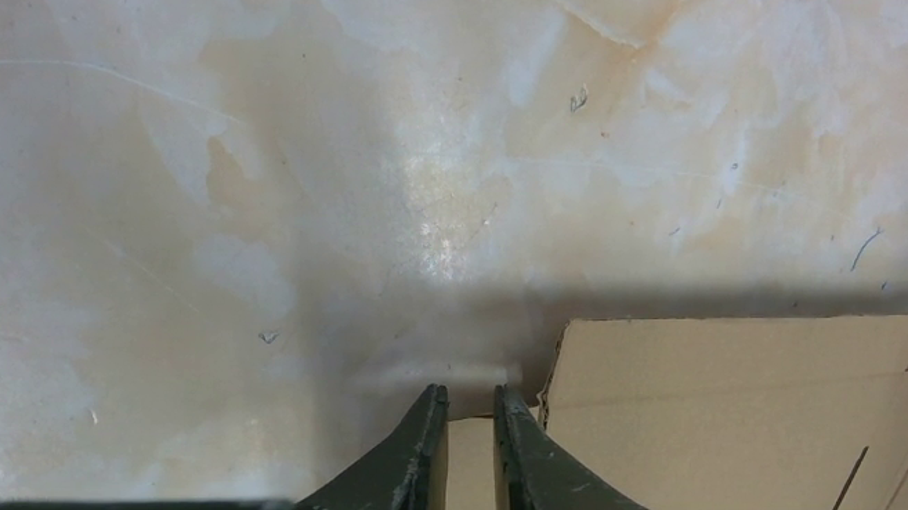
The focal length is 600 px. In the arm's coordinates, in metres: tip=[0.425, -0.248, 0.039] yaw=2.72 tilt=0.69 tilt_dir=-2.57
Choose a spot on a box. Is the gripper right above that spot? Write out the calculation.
Box: pixel (731, 408)
Where the gripper would land: (437, 371)
Offset right in the image ~ 0.120 m
Offset up in the image ~ -0.035 m
Image right, in the arm's axes = (cos(yaw), sin(yaw)) = (cos(2.72), sin(2.72)) = (-0.912, 0.409)
Image up, in the arm's axes = (-sin(yaw), cos(yaw)) = (-0.409, -0.912)
Move = offset right * image right + offset up * image up = 0.120 * (-0.912, 0.409) + (-0.035) * (-0.409, -0.912) = (-0.095, 0.081) m
Goal = tip + move = (0.425, -0.248) + (-0.095, 0.081) = (0.330, -0.167) m
Length of the move = sqrt((-0.095)**2 + 0.081**2) = 0.125 m
Lined up (within 0.02 m)? 0.125 >= 0.02, so no
